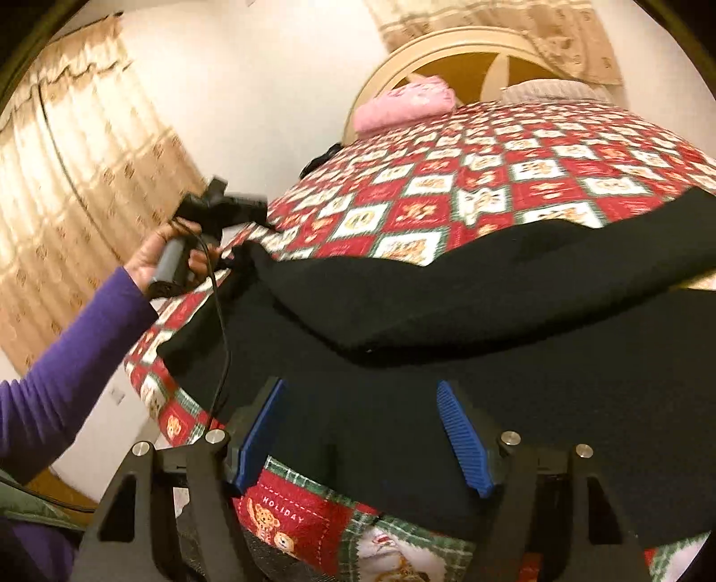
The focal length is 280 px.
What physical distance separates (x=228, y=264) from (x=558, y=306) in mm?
421

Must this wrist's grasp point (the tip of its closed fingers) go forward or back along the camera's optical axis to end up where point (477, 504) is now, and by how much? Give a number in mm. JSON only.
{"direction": "back", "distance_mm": 42}

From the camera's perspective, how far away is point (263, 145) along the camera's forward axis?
1.745 meters

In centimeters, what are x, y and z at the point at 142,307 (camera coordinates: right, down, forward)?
(-23.3, -0.1, 22.5)

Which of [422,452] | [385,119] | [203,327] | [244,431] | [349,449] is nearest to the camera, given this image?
[244,431]

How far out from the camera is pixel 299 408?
18.3cm

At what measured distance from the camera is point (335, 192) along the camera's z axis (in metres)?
0.593

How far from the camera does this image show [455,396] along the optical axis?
95mm

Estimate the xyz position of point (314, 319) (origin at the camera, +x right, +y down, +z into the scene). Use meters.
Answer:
(-0.040, 0.010, 0.235)

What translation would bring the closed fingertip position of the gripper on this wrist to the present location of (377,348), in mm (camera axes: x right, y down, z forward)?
(10, -8, 60)

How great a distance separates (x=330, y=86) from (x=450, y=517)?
2.192 metres

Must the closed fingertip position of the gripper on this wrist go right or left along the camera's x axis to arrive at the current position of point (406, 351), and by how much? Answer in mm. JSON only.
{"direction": "right", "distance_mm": 29}

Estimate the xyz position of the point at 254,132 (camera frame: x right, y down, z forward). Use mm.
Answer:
(-807, -1320, 1655)

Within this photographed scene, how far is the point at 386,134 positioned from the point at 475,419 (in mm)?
1427

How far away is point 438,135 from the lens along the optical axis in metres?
0.737

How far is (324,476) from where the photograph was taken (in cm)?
13.9

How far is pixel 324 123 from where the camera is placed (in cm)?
172.5

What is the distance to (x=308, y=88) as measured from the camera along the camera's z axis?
1541 millimetres

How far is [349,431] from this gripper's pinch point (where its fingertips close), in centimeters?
4.5

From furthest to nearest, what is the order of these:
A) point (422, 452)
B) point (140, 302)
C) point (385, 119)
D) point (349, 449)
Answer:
1. point (385, 119)
2. point (140, 302)
3. point (349, 449)
4. point (422, 452)

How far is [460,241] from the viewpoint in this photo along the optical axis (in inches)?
10.30

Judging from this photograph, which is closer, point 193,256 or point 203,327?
point 193,256

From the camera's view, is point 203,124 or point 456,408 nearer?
point 456,408

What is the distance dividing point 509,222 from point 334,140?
199.3cm

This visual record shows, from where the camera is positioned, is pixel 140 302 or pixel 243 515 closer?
pixel 243 515

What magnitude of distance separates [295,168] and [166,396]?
7.153 feet

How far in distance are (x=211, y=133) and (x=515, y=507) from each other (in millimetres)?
2069
